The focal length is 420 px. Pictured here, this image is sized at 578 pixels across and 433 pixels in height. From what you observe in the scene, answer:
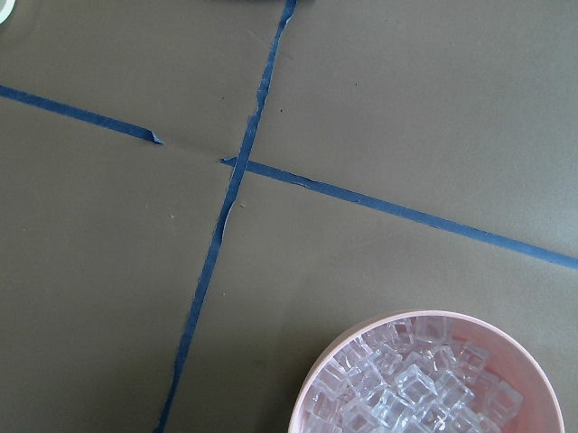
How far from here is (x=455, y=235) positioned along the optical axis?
396 mm

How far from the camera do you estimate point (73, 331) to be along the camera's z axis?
0.38m

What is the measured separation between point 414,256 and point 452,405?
0.424 ft

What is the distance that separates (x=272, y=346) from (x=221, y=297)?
6.6 centimetres

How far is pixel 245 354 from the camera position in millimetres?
386

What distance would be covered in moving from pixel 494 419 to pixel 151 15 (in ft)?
1.50

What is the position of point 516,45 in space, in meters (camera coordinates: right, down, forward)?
(0.216, -0.162, 0.398)

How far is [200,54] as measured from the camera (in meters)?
0.38

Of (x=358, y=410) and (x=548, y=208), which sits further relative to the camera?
(x=548, y=208)

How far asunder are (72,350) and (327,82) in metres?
0.34

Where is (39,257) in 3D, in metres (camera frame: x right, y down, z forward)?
(-0.227, 0.038, 0.377)

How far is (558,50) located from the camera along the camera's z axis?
0.40m

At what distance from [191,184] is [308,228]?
0.379 feet

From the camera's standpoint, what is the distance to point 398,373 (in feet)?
1.11

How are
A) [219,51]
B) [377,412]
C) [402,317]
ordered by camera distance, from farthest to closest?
[219,51] > [377,412] > [402,317]

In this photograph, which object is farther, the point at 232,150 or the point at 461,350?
the point at 232,150

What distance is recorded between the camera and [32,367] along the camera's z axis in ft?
1.24

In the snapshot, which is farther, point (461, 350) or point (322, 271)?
point (322, 271)

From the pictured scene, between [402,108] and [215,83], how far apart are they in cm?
17.6

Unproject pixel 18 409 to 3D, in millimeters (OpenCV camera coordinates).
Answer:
(-247, 176, 377)

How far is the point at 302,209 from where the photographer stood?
38.9 centimetres

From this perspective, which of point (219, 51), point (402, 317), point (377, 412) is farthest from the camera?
point (219, 51)

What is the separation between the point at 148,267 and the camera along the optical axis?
1.252ft
